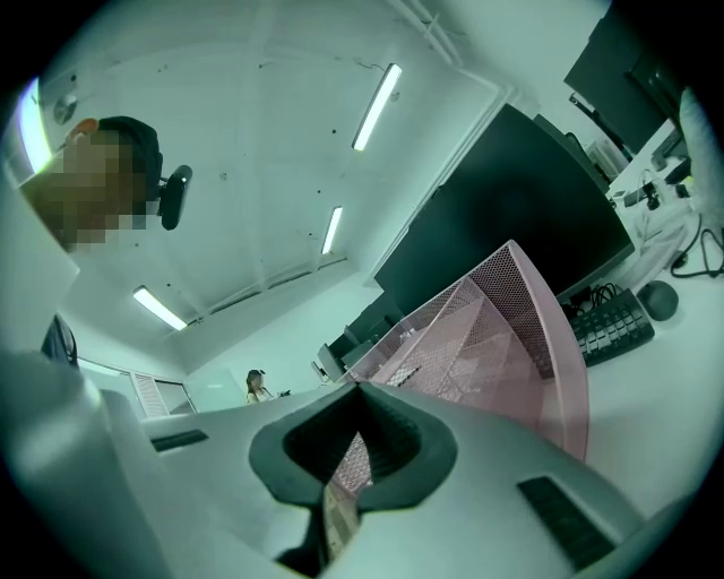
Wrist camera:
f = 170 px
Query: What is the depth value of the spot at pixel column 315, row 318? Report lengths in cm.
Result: about 348 cm
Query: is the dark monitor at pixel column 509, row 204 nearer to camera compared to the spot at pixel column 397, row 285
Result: yes
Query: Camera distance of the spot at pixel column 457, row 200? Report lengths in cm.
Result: about 26 cm
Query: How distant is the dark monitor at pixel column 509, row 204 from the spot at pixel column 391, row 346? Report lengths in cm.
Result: about 36 cm
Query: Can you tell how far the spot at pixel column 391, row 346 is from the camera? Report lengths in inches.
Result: about 15 in
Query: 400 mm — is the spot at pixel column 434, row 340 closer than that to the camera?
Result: yes
